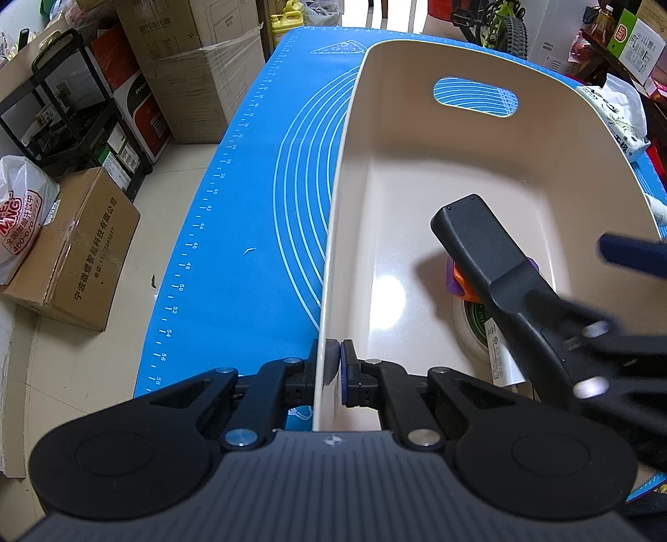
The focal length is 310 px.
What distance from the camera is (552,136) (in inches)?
8.55

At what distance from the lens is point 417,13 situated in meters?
1.575

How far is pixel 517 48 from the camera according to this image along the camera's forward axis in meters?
0.436

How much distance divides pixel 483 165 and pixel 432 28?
1.888m

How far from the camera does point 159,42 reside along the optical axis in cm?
57.6

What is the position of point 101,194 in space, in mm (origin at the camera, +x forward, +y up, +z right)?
(645, 208, -618)

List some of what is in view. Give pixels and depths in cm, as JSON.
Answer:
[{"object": "purple-orange toy", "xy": [456, 279], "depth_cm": 19.4}, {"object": "beige plastic bin", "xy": [416, 174], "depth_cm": 27.5}, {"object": "blue mat", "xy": [258, 201], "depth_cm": 27.0}, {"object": "tape roll", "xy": [479, 329], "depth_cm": 19.3}]

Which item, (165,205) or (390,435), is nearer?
(390,435)

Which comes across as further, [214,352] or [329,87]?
[329,87]

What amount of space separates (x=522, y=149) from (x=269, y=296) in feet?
0.898

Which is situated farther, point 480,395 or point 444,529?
point 480,395

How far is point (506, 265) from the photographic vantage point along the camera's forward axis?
0.174 meters

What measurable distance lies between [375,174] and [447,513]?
26.8cm

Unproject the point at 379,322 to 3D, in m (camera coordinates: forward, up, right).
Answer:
(0.219, -0.036, 0.033)

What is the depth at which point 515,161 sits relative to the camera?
261mm

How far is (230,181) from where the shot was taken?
28.2 cm

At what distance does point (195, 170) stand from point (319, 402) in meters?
1.004

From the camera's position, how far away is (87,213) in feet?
1.984
